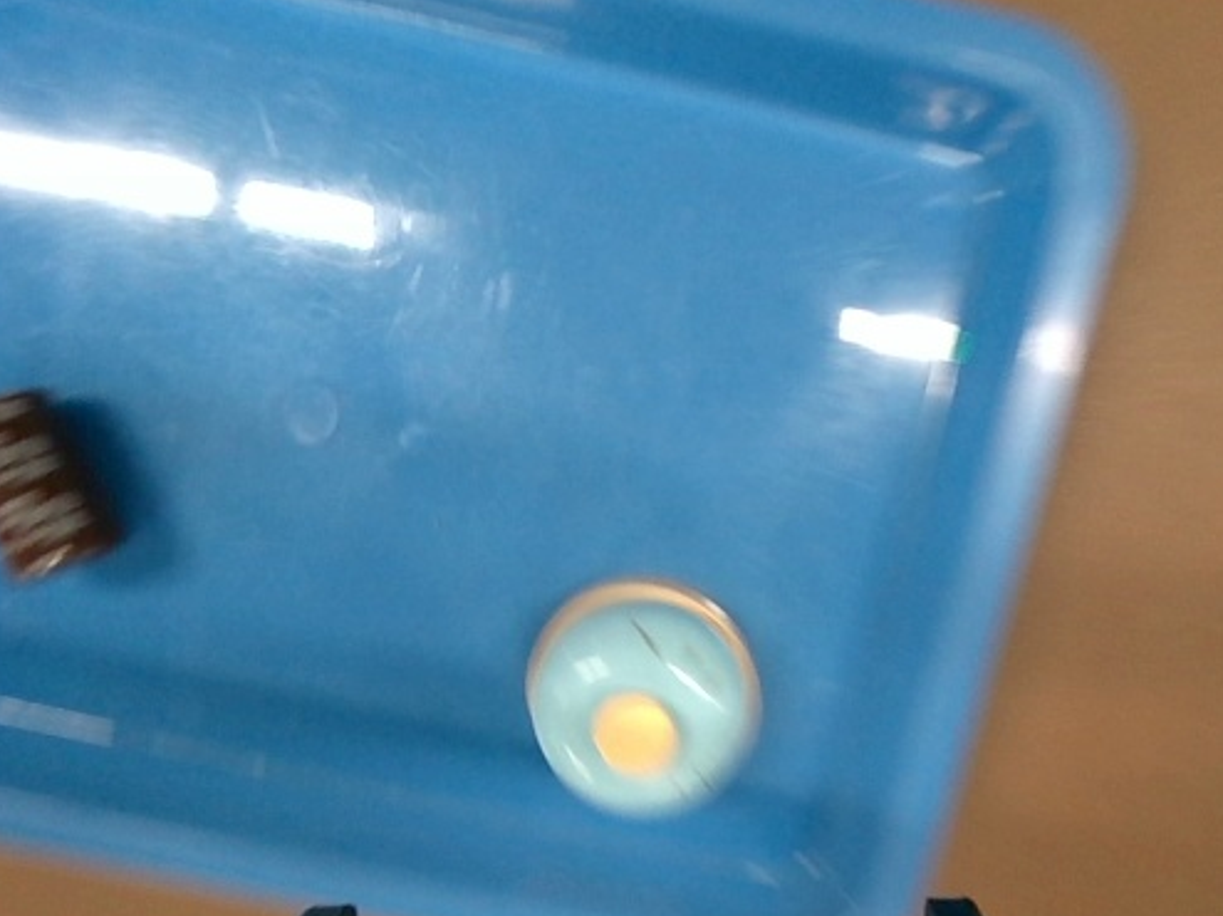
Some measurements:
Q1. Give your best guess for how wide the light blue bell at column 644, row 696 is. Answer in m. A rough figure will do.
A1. Just about 0.06 m.

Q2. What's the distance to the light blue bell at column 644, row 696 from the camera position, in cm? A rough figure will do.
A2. Close to 24 cm.

